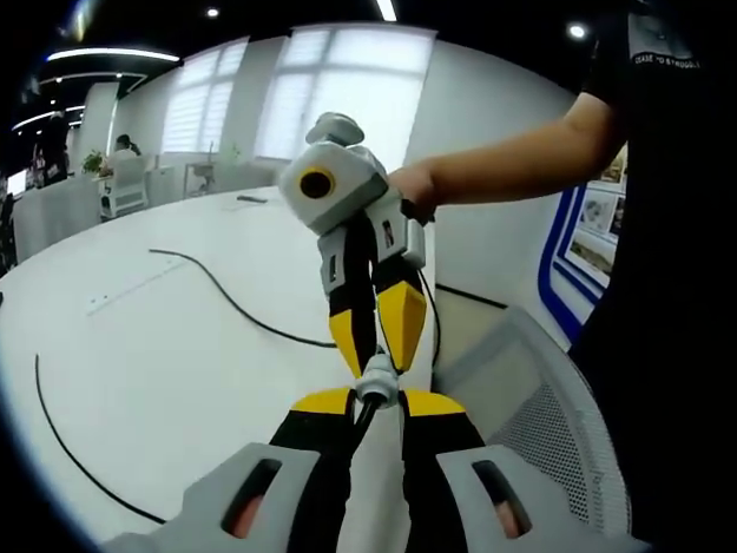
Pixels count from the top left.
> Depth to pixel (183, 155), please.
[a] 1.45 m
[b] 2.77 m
[b]
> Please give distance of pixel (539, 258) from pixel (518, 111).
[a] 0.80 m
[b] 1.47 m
[b]
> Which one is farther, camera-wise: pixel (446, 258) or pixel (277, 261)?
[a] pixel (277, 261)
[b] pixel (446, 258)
[b]
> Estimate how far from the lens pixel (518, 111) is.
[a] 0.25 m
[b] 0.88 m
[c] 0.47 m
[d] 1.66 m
[d]
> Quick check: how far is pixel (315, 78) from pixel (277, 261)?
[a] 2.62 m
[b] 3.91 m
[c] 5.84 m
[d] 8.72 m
[a]
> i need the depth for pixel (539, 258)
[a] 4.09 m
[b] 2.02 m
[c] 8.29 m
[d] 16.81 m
[b]
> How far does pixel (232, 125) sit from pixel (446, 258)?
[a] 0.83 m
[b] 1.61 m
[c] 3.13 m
[c]
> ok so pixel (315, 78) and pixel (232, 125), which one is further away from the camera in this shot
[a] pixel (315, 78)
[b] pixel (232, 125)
[b]
